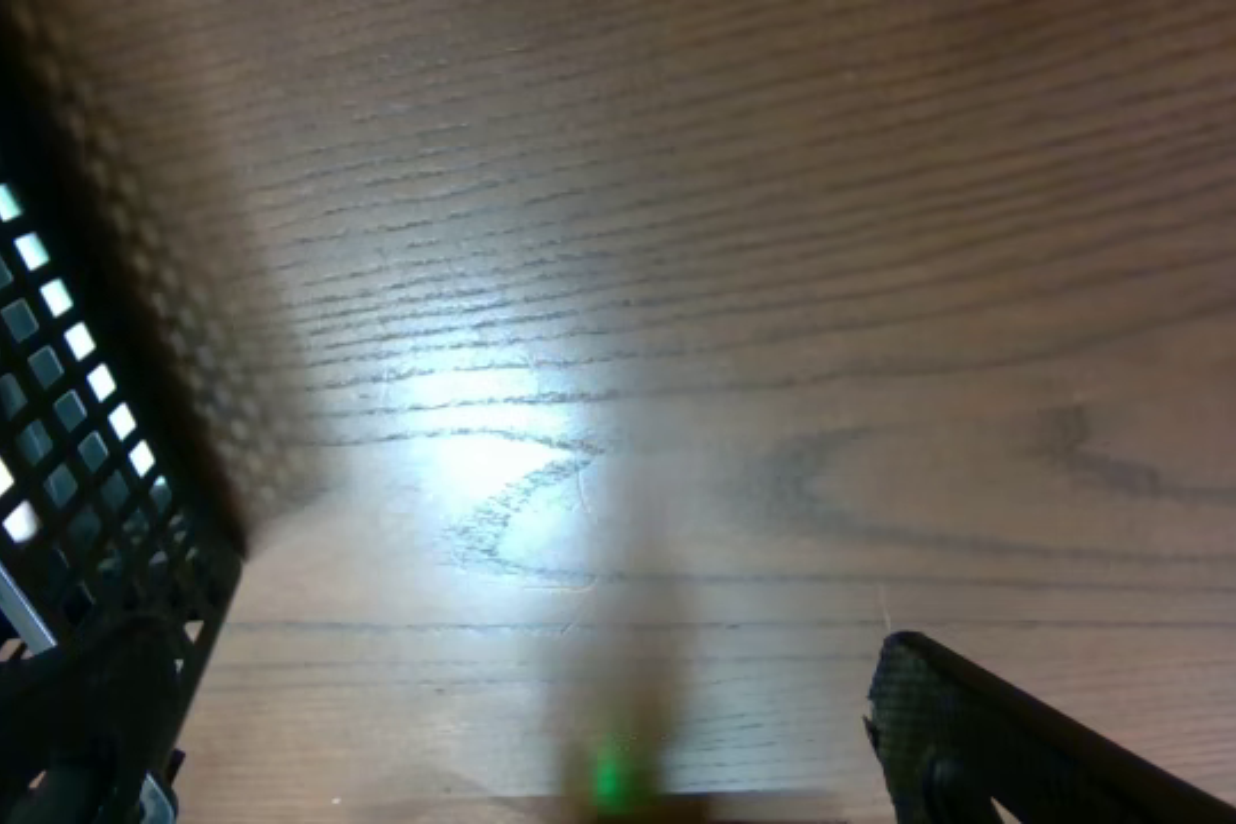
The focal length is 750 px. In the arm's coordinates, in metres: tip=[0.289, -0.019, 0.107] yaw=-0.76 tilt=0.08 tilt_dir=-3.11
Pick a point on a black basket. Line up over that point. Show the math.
Black basket: pixel (8, 523)
Where the gripper would land: (545, 327)
Error right in the image ≈ -0.114 m
Error up in the image ≈ -0.021 m
Image right, in the arm's axes = (cos(yaw), sin(yaw)) = (cos(-0.76), sin(-0.76)) = (0.725, -0.689)
Image up, in the arm's axes = (-sin(yaw), cos(yaw)) = (0.689, 0.725)
Move = error right × image right + error up × image up = -0.114 × (0.725, -0.689) + (-0.021) × (0.689, 0.725) = (-0.097, 0.063) m
New position = tip + move = (0.289, -0.019) + (-0.097, 0.063) = (0.192, 0.044) m
Distance to move = √((-0.097)² + 0.063²) = 0.116 m
Lined up before the move (within 0.02 m)? 0.116 ≥ 0.02, so no
